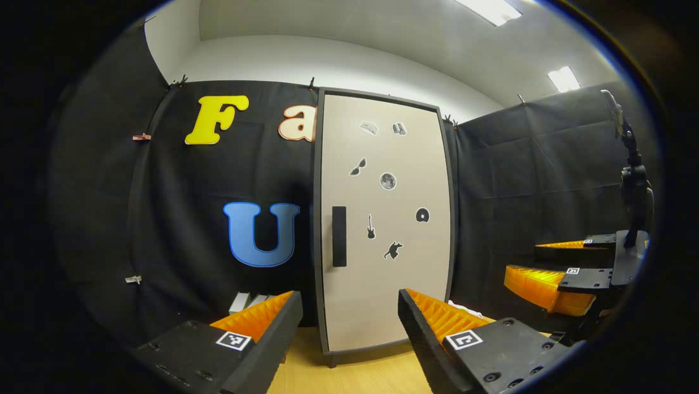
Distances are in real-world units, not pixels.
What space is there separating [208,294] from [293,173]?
757mm

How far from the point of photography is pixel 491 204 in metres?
1.080

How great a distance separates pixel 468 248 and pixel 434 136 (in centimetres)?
101.7

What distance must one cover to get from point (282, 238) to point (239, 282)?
1.012 ft

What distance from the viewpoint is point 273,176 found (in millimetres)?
864

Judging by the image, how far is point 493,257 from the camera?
997 mm

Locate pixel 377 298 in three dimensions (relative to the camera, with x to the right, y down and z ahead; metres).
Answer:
(0.072, 0.298, 0.463)

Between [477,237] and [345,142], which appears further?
[477,237]

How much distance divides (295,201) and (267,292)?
0.500 meters

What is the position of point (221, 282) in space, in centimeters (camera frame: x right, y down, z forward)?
(-55.1, 42.1, 68.2)

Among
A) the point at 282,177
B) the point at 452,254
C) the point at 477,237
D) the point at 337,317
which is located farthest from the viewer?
the point at 477,237

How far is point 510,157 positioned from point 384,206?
1105mm

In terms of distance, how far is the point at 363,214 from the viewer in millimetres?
482

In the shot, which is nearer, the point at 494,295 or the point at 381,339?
the point at 381,339

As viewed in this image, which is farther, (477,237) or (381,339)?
(477,237)

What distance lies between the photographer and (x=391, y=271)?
47.8 centimetres

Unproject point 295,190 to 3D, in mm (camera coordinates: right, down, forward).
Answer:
(-246, -35, 907)

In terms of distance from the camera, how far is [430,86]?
160.0cm

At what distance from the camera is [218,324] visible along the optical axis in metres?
0.072

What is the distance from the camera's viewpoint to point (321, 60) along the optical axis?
114.4 centimetres

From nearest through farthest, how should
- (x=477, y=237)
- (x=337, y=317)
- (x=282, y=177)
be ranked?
(x=337, y=317), (x=282, y=177), (x=477, y=237)

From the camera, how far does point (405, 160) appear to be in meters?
0.530

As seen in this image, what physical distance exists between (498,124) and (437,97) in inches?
30.25
